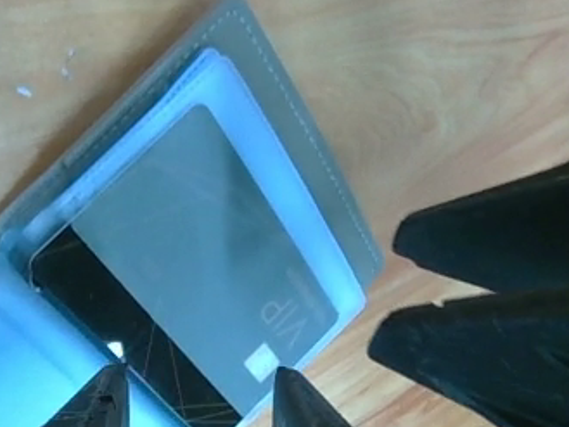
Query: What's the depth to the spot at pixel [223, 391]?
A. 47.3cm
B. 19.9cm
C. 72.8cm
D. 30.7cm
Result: B
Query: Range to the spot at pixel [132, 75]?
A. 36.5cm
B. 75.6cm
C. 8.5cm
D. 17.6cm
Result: D
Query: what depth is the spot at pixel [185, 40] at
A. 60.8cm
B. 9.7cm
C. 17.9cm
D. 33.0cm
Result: C
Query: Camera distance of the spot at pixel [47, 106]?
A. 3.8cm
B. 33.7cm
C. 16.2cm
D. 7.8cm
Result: C
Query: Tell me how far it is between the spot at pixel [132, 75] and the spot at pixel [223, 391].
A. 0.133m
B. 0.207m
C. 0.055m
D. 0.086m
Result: D
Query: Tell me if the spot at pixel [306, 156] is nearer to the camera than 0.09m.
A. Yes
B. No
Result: B
